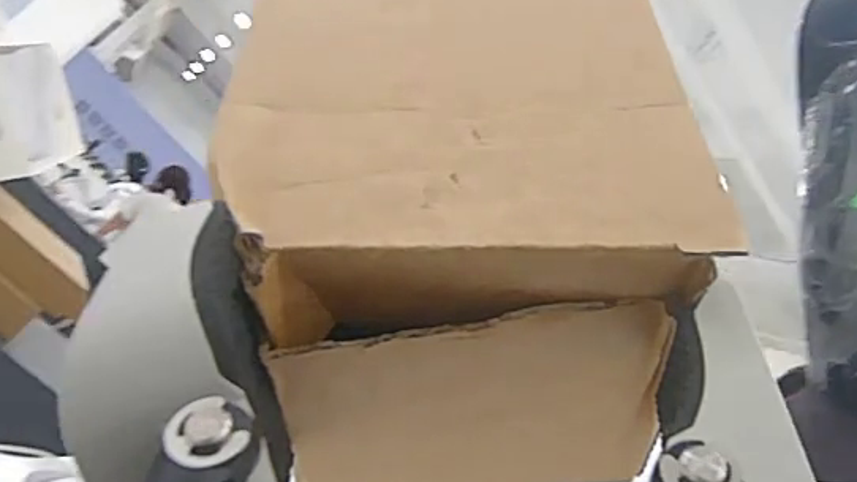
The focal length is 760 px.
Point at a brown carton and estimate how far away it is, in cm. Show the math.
Location: (476, 196)
Endpoints: (244, 250), (739, 220)
Size in the image = sqrt((739 - 244)^2 + (250 - 220)^2) = 496 px
Real size ≈ 7.2 cm
Depth = focal length * real size / size in the image = 760 * 7.2 / 496 = 11.0 cm
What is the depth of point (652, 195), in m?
0.113
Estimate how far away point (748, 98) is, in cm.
752.0
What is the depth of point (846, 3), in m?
0.348
